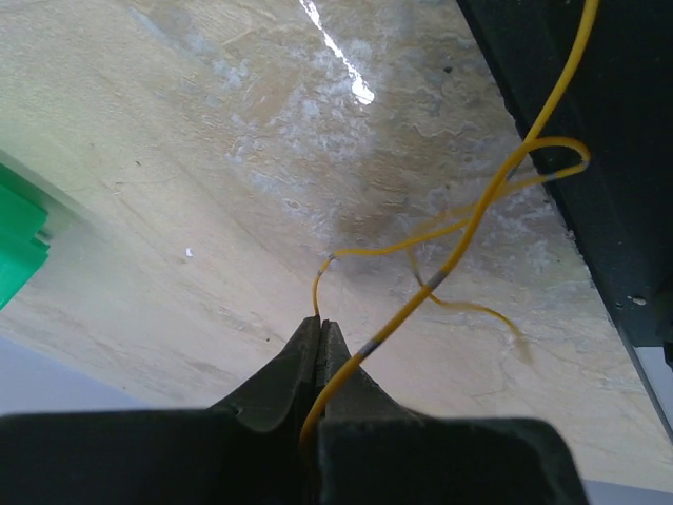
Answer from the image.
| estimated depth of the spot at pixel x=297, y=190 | 12.5 cm |
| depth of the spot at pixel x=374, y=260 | 14.3 cm |
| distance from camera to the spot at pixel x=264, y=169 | 12.2 cm |
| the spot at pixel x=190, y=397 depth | 49.5 cm |
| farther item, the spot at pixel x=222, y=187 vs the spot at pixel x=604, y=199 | The spot at pixel x=222, y=187 |
